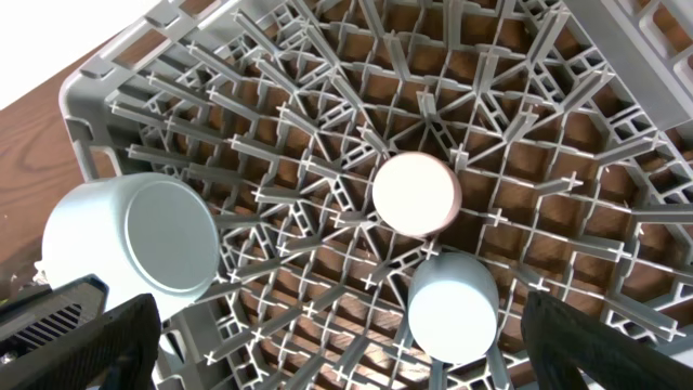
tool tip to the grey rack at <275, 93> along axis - 0.332 meters
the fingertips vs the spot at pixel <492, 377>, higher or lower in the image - higher
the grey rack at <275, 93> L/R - left
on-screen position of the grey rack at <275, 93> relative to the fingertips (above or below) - above
